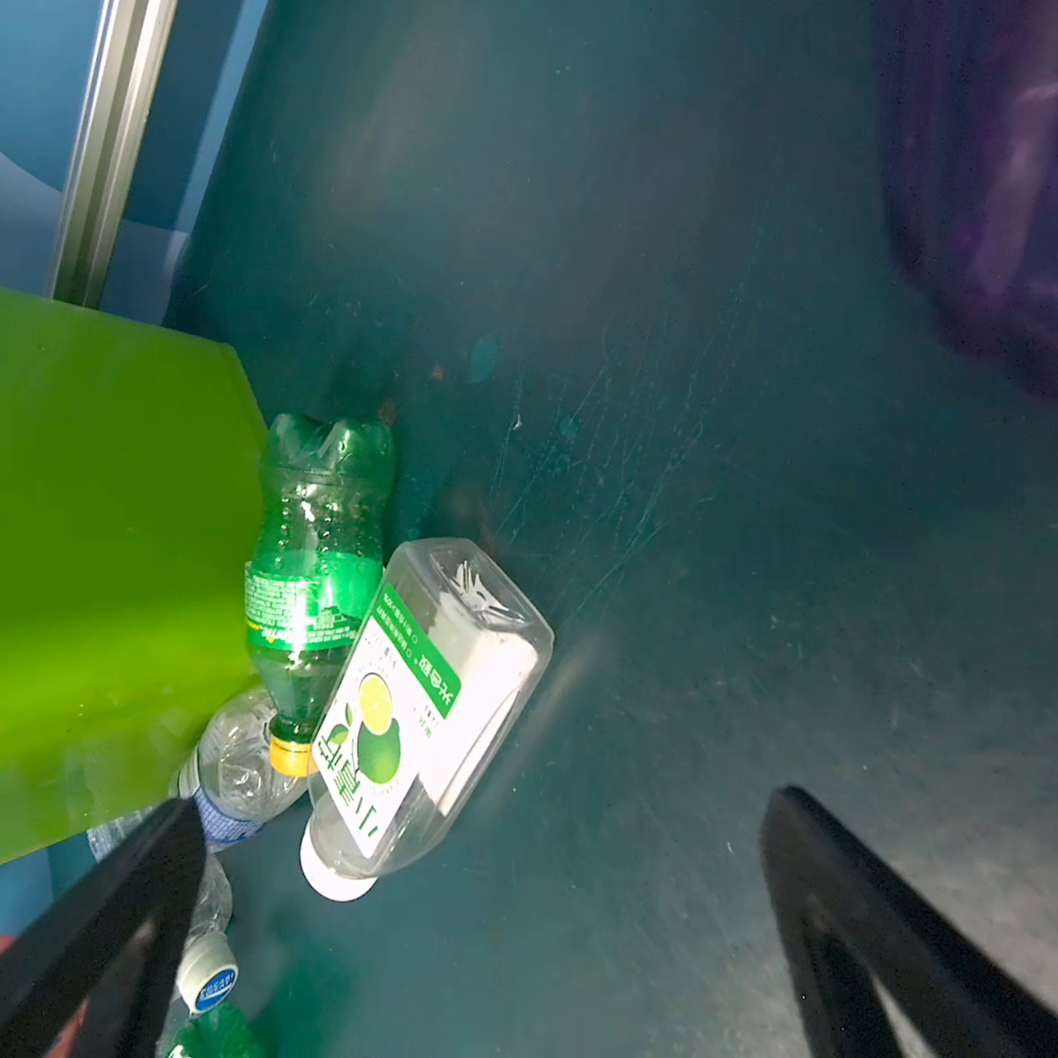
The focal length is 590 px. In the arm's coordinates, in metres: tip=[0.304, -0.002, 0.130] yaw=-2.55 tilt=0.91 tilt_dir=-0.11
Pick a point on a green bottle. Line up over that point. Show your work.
Green bottle: pixel (320, 549)
Going straight down, the gripper lands at: (735, 685)
Offset right in the picture ≈ -0.158 m
Offset up in the picture ≈ 0.037 m
Picture right, in the arm's axes = (cos(yaw), sin(yaw)) = (cos(-2.55), sin(-2.55)) = (-0.830, -0.558)
Picture up, in the arm's axes = (-sin(yaw), cos(yaw)) = (0.558, -0.830)
Move = offset right * picture right + offset up * picture up = -0.158 * (-0.830, -0.558) + 0.037 * (0.558, -0.830) = (0.152, 0.057) m
New position = tip + move = (0.304, -0.002) + (0.152, 0.057) = (0.456, 0.055) m
Length of the move = sqrt(0.152^2 + 0.057^2) = 0.162 m
Lined up to begin with (within 0.02 m)? 0.162 >= 0.02, so no
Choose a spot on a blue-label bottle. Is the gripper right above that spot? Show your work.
Blue-label bottle: pixel (236, 778)
Going straight down, the gripper lands at: (735, 685)
Offset right in the picture ≈ -0.220 m
Offset up in the picture ≈ -0.069 m
Picture right, in the arm's axes = (cos(yaw), sin(yaw)) = (cos(-2.55), sin(-2.55)) = (-0.830, -0.558)
Picture up, in the arm's axes = (-sin(yaw), cos(yaw)) = (0.558, -0.830)
Move = offset right * picture right + offset up * picture up = -0.220 * (-0.830, -0.558) + (-0.069) * (0.558, -0.830) = (0.144, 0.180) m
New position = tip + move = (0.304, -0.002) + (0.144, 0.180) = (0.448, 0.178) m
Length of the move = sqrt(0.144^2 + 0.180^2) = 0.231 m
Lined up (within 0.02 m)? 0.231 >= 0.02, so no
